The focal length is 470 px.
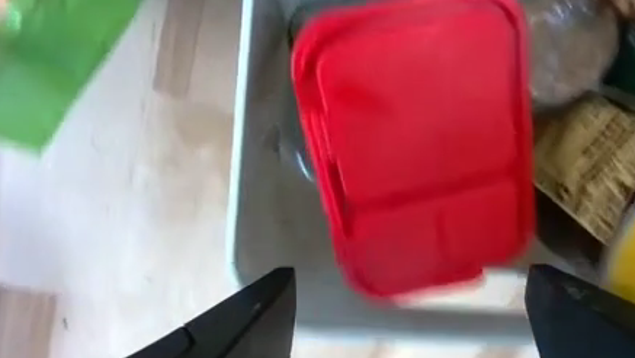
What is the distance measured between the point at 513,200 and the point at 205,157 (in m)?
0.116

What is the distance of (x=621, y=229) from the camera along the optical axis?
3.42 inches

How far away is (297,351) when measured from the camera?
0.213 meters

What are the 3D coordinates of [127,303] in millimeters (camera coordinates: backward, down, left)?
(-198, 51, 77)

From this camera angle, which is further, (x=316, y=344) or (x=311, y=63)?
(x=316, y=344)

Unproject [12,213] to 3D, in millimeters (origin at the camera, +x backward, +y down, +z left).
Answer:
(-181, 13, 109)

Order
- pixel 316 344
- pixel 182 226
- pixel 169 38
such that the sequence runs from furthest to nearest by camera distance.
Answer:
pixel 316 344, pixel 182 226, pixel 169 38

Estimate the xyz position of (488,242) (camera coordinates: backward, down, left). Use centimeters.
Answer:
(-9.5, 1.3, -3.6)

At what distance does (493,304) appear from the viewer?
0.205 metres

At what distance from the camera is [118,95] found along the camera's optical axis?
0.546 feet

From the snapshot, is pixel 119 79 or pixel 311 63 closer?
pixel 311 63

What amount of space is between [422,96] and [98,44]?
54 millimetres

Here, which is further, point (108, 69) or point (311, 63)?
point (108, 69)

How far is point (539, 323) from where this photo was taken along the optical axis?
93mm

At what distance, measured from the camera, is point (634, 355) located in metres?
0.063

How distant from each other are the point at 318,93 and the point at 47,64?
0.138 ft

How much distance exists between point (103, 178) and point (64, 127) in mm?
21

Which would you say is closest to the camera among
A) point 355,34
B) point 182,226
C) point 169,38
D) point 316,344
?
point 355,34

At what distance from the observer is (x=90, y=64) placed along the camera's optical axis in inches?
3.09

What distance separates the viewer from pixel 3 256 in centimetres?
18.7

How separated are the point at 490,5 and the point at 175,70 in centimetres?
11.4

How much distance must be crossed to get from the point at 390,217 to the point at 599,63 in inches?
2.59

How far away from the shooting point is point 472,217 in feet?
0.306
